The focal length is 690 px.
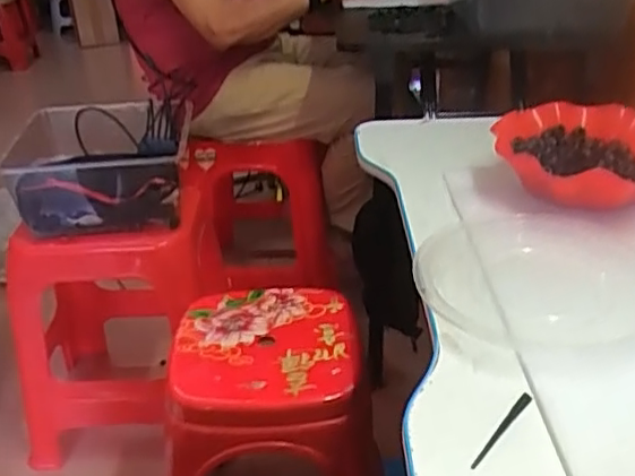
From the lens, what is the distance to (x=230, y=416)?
2.838 ft

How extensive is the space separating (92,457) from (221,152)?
0.688 meters

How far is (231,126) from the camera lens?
1.502m

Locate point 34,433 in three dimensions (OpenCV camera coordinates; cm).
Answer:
(-54.2, 37.5, 131.9)

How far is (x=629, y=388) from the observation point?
0.538 meters

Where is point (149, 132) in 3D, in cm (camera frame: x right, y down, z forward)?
(-35.5, -22.3, 147.3)

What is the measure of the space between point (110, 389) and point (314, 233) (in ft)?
2.043

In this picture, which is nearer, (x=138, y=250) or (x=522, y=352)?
(x=522, y=352)

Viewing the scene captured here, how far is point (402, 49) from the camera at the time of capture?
3.820ft

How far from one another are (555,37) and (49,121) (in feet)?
3.260

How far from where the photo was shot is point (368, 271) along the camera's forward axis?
4.885ft

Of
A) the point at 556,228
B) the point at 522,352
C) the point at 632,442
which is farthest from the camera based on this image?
the point at 556,228

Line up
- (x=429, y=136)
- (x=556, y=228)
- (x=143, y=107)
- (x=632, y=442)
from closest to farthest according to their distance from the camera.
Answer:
(x=632, y=442), (x=556, y=228), (x=429, y=136), (x=143, y=107)

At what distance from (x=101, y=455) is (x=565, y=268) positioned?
3.301 ft

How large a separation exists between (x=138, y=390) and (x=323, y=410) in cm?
54.2

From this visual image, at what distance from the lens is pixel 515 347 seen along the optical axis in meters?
0.586

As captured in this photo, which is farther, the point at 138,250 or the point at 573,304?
the point at 138,250

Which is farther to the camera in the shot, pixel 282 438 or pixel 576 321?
pixel 282 438

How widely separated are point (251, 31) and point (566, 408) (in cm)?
99.3

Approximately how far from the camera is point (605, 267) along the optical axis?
65.0 cm

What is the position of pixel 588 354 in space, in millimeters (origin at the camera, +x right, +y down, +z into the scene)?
(222, 96, 573)

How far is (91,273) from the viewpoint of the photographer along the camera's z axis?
47.01 inches

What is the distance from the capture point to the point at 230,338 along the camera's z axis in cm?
98.7
